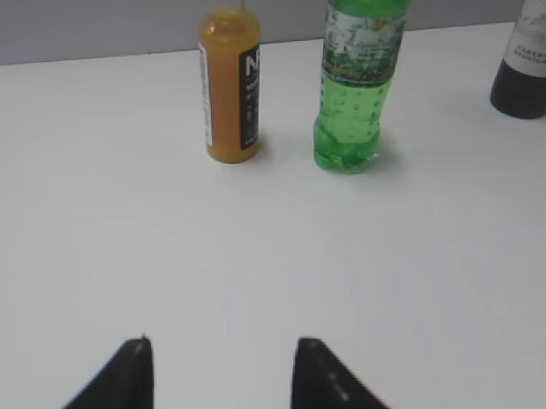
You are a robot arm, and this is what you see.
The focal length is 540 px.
Q: I need to point straight at the sprite bottle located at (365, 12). How much left/right, how much up/down? Answer in a sentence.
A: To center the sprite bottle on the tool axis, the gripper moves 10.1 centimetres to the right and 8.4 centimetres up.
Q: Looking down the gripper's axis, how far ahead of the tips is the sprite bottle? Answer in a sentence.
A: The forward distance from the fingertips along the gripper's pointing direction to the sprite bottle is 30.4 centimetres.
